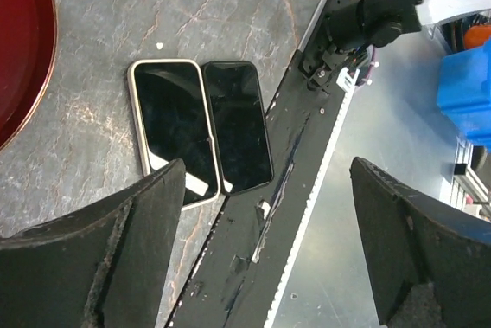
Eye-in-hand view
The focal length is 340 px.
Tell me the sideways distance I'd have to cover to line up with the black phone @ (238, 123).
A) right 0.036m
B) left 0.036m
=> B) left 0.036m
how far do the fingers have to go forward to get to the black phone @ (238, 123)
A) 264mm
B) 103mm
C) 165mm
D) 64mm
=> C) 165mm
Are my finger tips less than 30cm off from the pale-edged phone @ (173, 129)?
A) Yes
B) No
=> A) Yes
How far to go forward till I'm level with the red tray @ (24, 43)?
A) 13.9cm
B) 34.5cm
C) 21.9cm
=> A) 13.9cm
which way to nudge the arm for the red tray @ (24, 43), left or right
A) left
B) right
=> A) left
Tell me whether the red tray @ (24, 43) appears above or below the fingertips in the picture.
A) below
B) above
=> B) above
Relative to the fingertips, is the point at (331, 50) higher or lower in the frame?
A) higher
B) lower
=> A) higher
